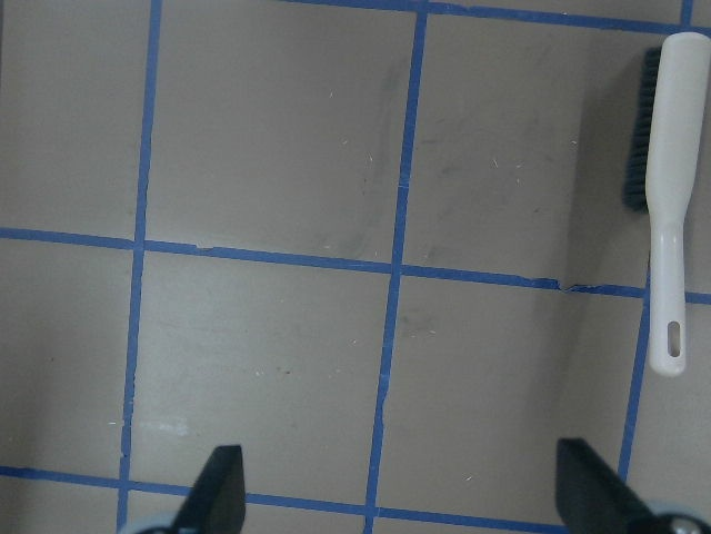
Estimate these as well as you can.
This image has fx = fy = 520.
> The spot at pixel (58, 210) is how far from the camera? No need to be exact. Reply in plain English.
Somewhere near 49 centimetres.
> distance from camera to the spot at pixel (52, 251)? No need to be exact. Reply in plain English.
49 centimetres.
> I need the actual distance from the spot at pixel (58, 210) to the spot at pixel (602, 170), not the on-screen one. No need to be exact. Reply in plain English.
Estimated: 51 centimetres.
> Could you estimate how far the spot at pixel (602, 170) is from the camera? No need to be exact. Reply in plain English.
Depth: 47 centimetres.
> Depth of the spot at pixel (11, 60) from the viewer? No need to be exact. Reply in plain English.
About 48 centimetres.
